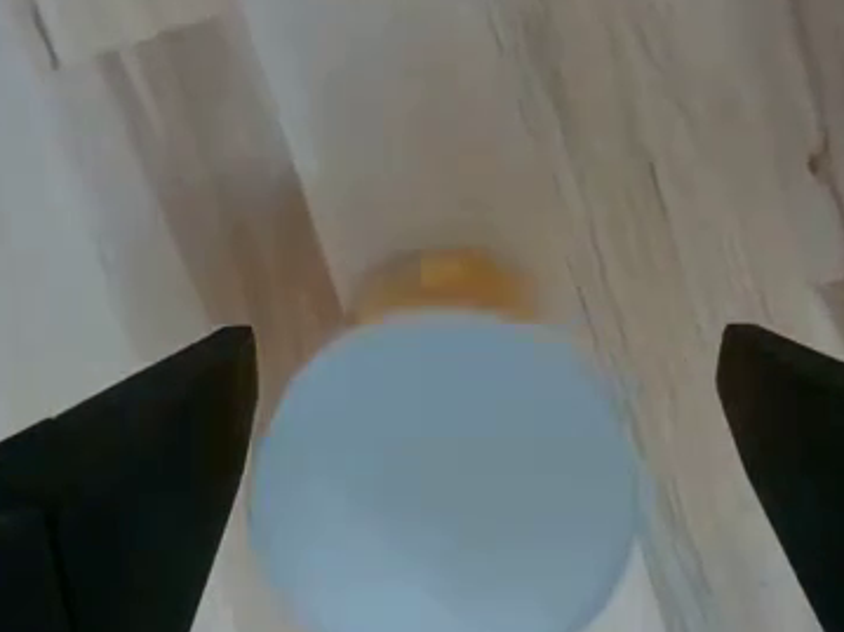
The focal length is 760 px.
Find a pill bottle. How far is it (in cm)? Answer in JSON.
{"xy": [445, 480], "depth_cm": 8.6}
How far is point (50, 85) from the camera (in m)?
0.147
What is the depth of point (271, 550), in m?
0.087
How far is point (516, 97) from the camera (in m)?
0.145
